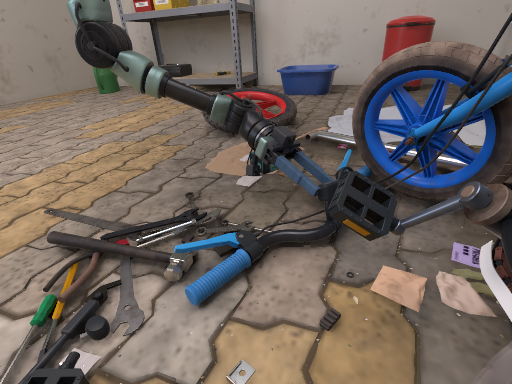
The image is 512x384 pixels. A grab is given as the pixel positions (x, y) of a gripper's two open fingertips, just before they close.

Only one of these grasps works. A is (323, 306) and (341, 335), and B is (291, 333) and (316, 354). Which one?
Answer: A

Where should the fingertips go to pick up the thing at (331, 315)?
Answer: [[318, 312], [342, 330]]

